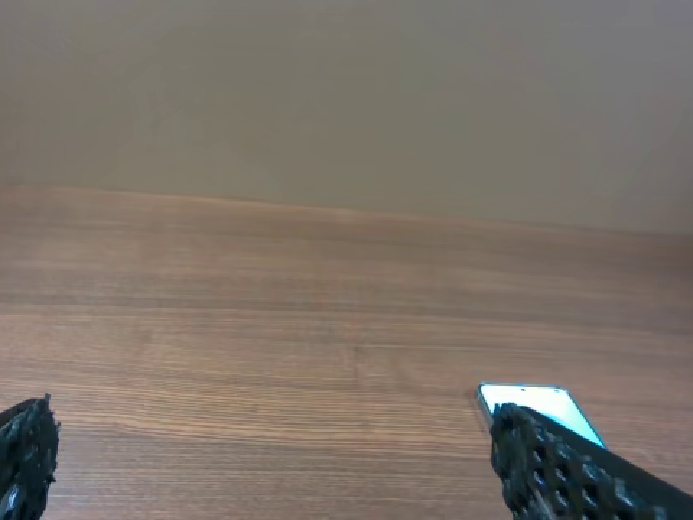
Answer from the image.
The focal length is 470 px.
[request] Sideways distance, fingertips to the phone (metres)?
[reply] 0.197 m right
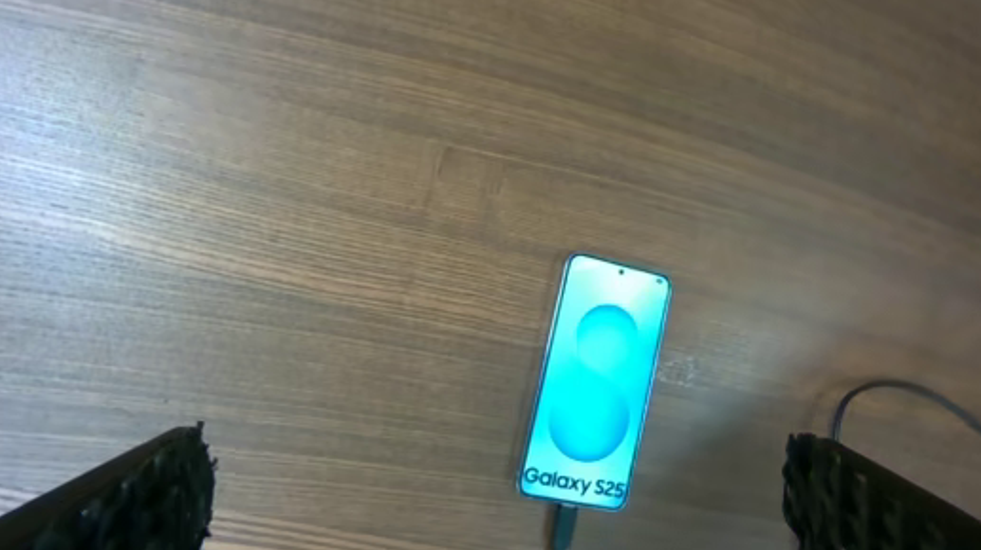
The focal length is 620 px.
[request] Sideways distance, fingertips to the phone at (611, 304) (metres)?
[reply] 0.062 m right
